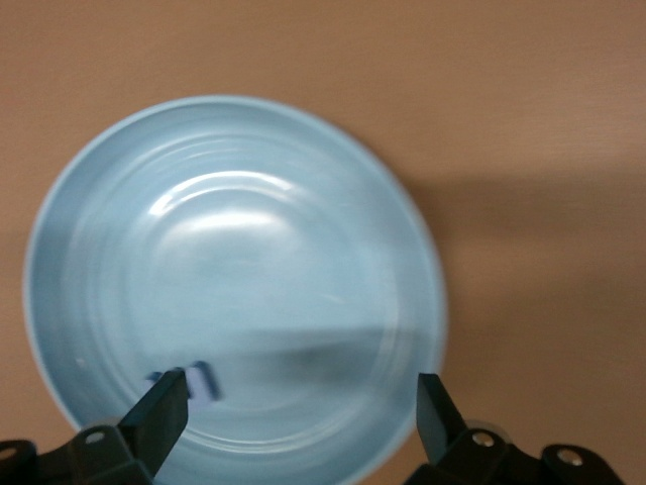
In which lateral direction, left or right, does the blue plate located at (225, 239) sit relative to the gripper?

Pretty sure it's left.

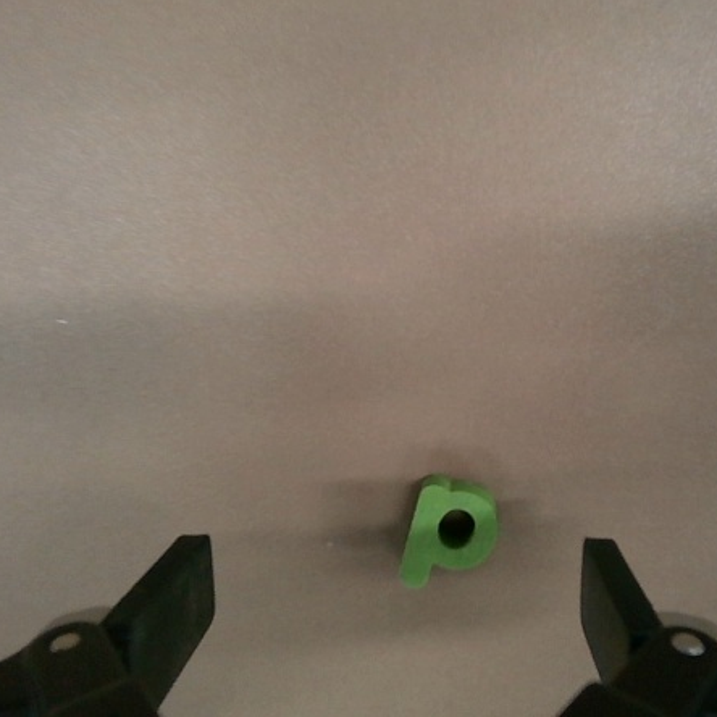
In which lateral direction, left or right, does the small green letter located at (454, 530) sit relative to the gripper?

Pretty sure it's right.

